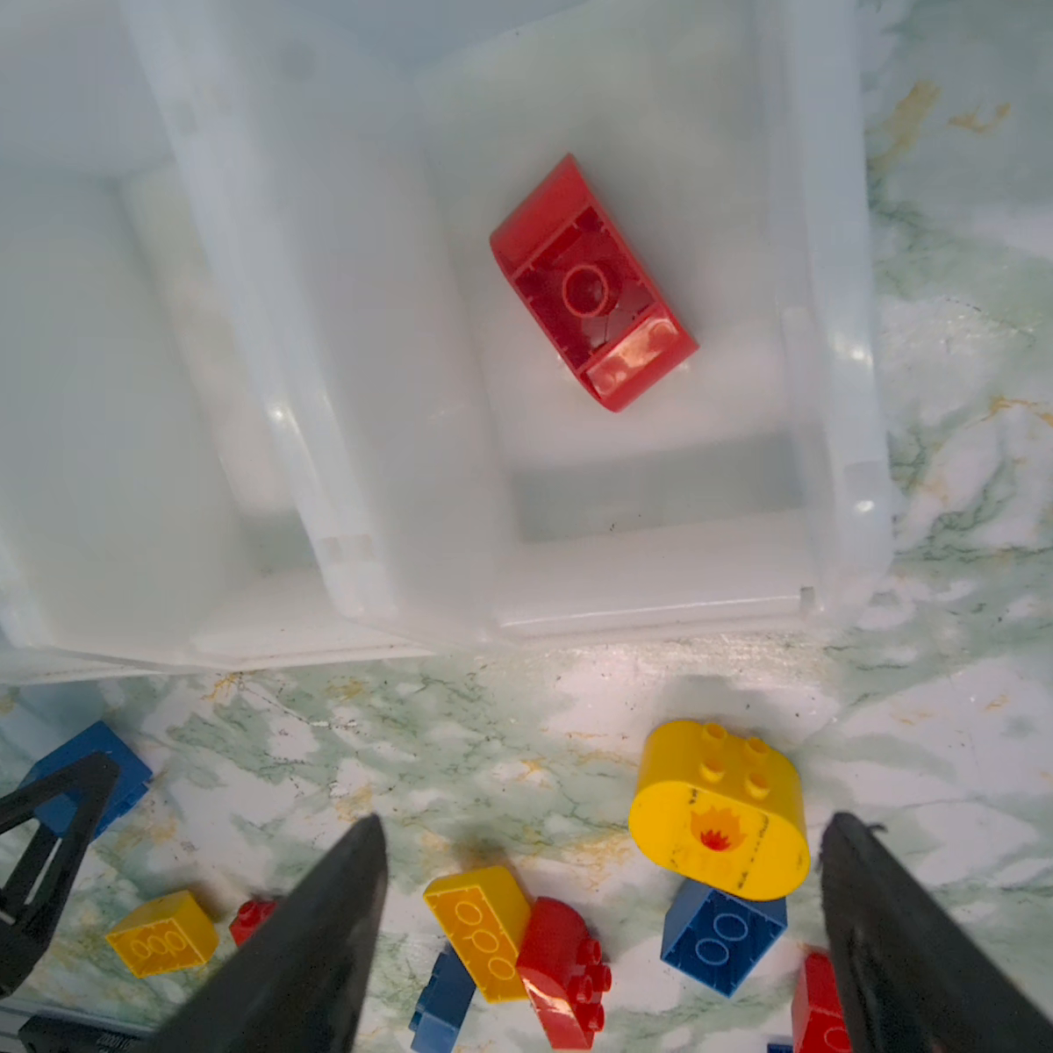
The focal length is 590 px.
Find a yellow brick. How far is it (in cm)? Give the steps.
Location: (165, 937)
Endpoints: (142, 906), (183, 968)
Span in the image = √((183 - 142)² + (968 - 906)²) = 74 px
True span ≈ 4.0 cm
Depth = focal length × true span / span in the image = 590 × 4.0 / 74 = 31.9 cm
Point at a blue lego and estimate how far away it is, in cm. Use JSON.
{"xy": [721, 934], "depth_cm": 23.3}
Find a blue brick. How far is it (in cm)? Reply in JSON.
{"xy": [440, 1011], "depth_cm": 27.7}
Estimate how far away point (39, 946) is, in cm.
23.8
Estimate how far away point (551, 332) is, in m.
0.168
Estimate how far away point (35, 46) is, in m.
0.128
